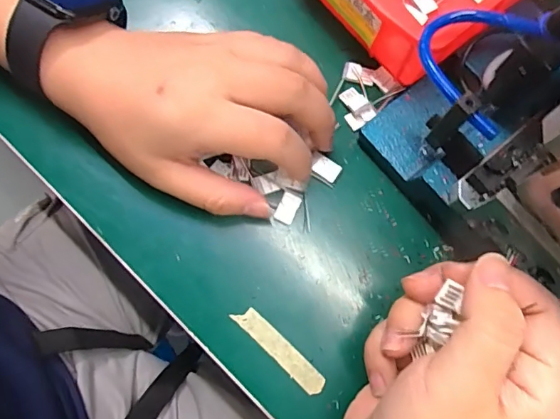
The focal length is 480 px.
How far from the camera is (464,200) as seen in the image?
0.248 meters

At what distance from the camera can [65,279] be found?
18.73 inches

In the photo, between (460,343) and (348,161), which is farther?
(348,161)

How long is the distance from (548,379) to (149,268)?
20.9 cm

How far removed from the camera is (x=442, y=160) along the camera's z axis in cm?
26.7

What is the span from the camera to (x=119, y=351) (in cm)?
48.1

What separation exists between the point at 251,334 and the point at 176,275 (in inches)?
2.20

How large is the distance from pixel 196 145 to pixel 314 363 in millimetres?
139

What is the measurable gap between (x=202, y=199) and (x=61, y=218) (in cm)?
29.1

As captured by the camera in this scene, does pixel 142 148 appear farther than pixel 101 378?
No

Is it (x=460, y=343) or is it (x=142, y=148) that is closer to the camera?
(x=460, y=343)

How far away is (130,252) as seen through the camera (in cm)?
28.8

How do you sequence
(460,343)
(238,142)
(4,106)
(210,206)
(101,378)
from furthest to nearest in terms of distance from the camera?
(101,378) → (4,106) → (210,206) → (238,142) → (460,343)

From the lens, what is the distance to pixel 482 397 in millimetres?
180

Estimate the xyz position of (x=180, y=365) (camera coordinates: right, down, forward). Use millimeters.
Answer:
(-107, 168, 517)

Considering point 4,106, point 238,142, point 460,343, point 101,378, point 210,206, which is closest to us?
point 460,343

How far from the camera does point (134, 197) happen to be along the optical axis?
29.6 cm

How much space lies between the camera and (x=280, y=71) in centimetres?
25.2

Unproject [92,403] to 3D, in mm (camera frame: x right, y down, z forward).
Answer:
(-168, 174, 431)

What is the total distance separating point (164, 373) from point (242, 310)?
0.260 m

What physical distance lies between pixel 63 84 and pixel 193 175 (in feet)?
0.265

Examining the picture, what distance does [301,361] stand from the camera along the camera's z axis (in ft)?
0.891

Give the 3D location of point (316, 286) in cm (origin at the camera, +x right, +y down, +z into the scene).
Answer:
(2.2, 4.6, 28.2)
